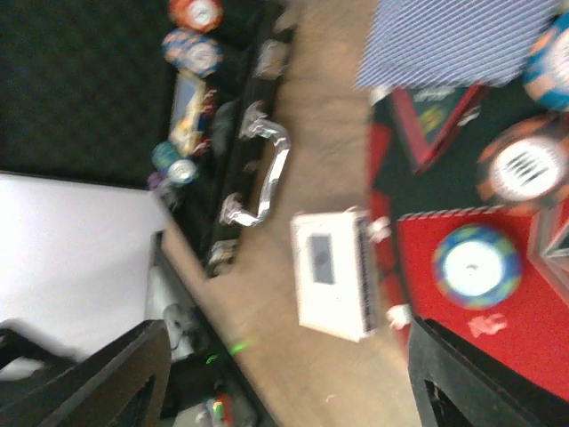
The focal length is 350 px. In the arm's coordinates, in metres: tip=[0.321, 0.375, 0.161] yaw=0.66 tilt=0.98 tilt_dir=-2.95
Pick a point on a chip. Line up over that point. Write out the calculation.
Chip: at (524, 166)
Spot straight below the gripper: (493, 274)
Offset right in the image ≈ 0.013 m
Offset up in the image ≈ 0.052 m
Image right, in the arm's axes = (cos(yaw), sin(yaw)) = (cos(0.66), sin(0.66)) = (0.790, 0.613)
Image up, in the arm's axes = (-sin(yaw), cos(yaw)) = (-0.613, 0.790)
Move = offset right × image right + offset up × image up = 0.013 × (0.790, 0.613) + 0.052 × (-0.613, 0.790) = (-0.022, 0.049) m
Target = tip + move = (0.321, 0.375) + (-0.022, 0.049) = (0.299, 0.424) m
Distance to move = √((-0.022)² + 0.049²) = 0.054 m
Lined up before moving (within 0.02 m)? 0.054 ≥ 0.02, so no
